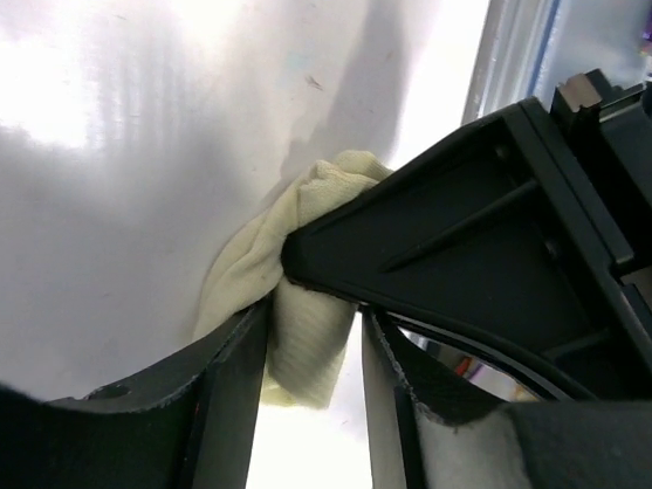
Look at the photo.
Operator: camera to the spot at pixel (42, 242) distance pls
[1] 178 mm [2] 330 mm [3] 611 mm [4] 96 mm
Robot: 4
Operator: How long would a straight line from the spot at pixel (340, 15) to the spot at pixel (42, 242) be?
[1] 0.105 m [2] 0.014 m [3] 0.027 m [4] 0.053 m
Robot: 1
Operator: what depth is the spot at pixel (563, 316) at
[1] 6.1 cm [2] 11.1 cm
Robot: 2
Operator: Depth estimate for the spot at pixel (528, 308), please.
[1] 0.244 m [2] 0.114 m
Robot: 2
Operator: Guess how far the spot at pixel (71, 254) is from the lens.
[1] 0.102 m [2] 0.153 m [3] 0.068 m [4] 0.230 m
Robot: 1
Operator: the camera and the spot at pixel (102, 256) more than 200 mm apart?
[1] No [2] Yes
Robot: 1
